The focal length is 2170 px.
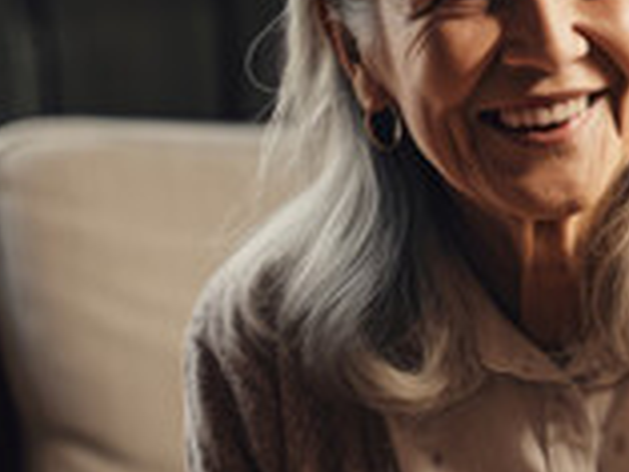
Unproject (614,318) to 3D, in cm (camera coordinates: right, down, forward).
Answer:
(21, 6, 148)

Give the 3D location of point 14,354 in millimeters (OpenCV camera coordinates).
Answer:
(-314, 124, 2346)

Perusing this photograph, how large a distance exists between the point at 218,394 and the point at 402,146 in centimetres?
22

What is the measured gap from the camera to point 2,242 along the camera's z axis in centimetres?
234

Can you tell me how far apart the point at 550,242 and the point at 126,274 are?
85 centimetres

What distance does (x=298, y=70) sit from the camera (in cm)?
159

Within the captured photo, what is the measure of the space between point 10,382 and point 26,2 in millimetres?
509

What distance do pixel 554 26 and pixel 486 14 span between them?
1.9 inches

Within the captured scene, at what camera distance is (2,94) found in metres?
2.67

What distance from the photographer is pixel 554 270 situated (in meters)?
1.53

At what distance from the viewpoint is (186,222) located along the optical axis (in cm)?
229

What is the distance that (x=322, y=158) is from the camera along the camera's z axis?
64.5 inches

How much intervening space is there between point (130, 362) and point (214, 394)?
71 cm

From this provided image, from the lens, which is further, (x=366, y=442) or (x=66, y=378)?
(x=66, y=378)

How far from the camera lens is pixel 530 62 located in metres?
1.41

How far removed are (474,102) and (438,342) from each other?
18cm

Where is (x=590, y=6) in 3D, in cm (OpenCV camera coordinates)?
(18, -15, 143)

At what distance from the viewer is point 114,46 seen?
104 inches

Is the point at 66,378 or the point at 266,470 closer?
the point at 266,470

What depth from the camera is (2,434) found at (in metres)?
2.38
